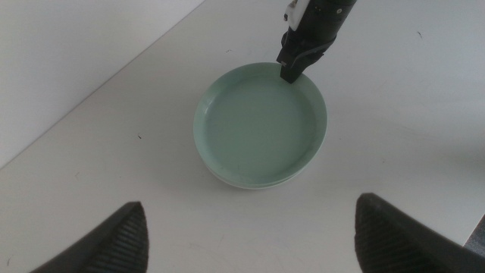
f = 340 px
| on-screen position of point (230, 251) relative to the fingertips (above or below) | below |
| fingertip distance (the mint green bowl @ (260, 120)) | 17.0 inches |
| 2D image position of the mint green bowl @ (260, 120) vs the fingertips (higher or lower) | higher |
